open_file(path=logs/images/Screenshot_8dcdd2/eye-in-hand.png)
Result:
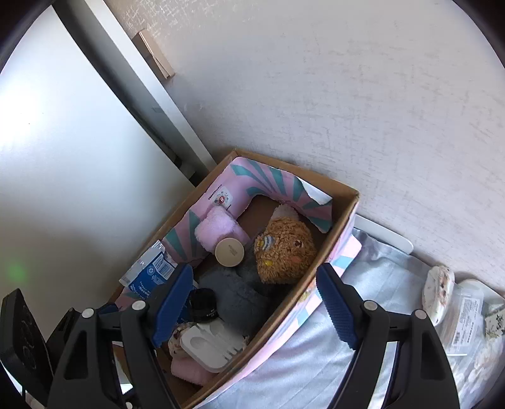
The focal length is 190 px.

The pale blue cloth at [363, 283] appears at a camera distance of 0.19 m.
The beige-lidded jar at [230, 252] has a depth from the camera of 0.21 m.
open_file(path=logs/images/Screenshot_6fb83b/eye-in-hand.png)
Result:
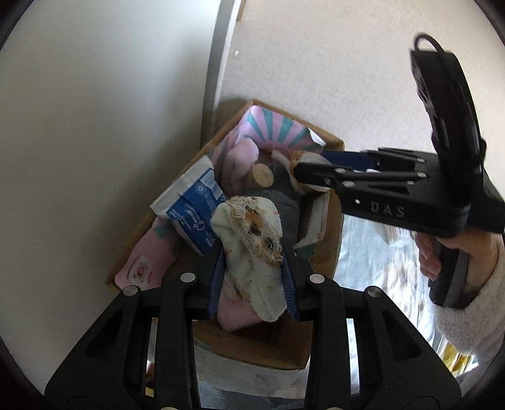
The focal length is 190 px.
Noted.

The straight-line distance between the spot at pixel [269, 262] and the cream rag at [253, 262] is 0.01 m.
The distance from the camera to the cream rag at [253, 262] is 0.11 m.
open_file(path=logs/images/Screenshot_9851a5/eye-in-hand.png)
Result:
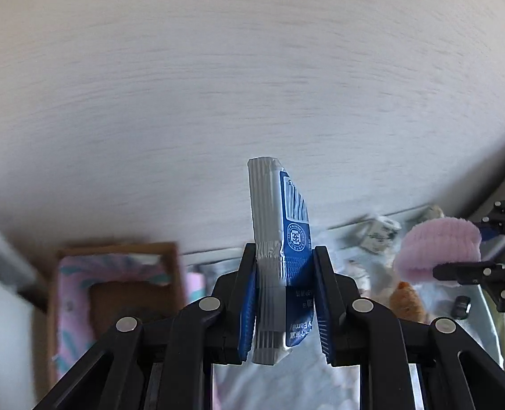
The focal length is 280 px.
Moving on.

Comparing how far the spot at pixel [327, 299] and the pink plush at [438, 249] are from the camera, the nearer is the spot at pixel [327, 299].
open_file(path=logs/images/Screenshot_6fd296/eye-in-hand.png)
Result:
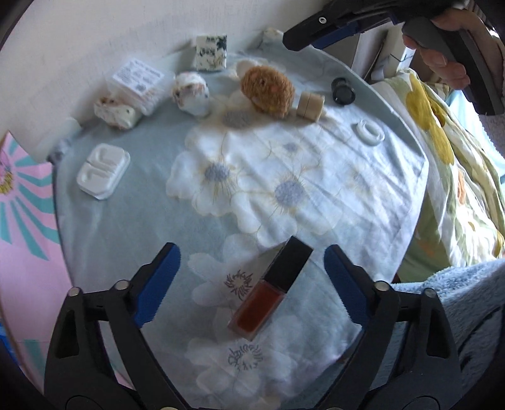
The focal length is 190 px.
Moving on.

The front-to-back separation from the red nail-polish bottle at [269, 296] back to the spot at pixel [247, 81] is 0.08 m.
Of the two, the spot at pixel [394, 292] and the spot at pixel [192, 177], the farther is the spot at pixel [192, 177].
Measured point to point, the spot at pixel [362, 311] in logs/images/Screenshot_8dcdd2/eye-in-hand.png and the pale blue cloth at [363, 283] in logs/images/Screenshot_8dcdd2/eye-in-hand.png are 0.15 m apart.
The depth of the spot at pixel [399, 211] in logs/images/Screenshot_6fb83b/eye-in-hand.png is 0.11 m.
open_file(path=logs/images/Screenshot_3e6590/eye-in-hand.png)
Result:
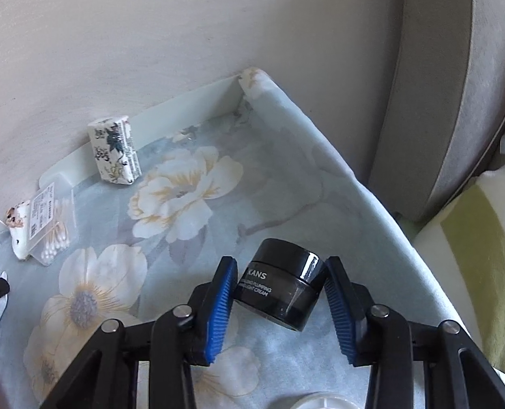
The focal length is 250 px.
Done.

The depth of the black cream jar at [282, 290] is 0.09 m.
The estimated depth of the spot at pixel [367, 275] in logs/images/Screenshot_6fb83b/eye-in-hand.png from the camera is 0.33 m.
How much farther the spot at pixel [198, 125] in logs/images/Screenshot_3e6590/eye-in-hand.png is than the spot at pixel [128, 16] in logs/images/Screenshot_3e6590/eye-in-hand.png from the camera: 0.10 m.
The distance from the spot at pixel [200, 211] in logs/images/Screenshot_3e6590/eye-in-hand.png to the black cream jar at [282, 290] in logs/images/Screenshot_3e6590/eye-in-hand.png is 0.10 m.
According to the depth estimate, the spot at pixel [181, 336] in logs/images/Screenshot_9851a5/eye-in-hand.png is 0.07 m from the camera.
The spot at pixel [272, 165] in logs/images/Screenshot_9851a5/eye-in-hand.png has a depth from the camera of 0.11 m.
